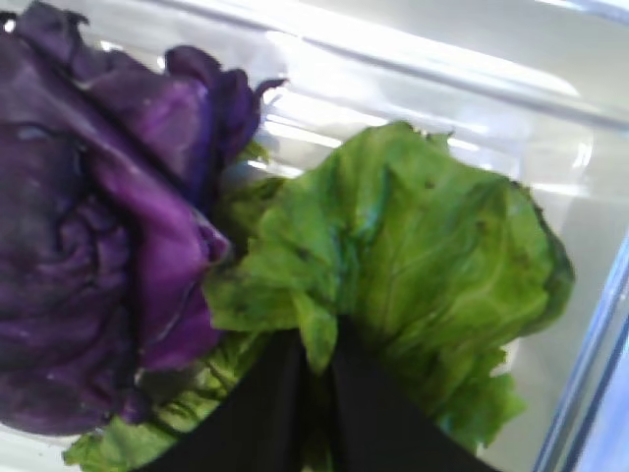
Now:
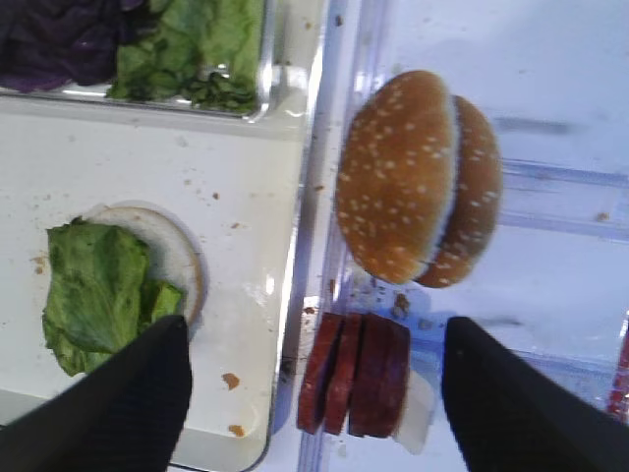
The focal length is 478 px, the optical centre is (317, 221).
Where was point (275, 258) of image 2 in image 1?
out of view
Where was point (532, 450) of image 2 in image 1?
on the gripper
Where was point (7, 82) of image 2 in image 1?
out of view
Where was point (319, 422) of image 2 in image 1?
out of view
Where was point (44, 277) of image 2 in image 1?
out of view
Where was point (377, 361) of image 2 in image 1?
out of view
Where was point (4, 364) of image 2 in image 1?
out of view
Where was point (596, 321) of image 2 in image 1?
out of view
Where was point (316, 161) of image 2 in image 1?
out of view
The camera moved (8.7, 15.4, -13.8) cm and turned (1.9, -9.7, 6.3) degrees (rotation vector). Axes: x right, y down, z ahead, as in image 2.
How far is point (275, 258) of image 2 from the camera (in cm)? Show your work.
Match in image 1: out of view, so can't triangulate
Depth by eye ≈ 29.0 cm
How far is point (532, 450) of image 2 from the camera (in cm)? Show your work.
Match in image 1: it moves with the camera, so can't triangulate
Depth by eye ≈ 7.5 cm
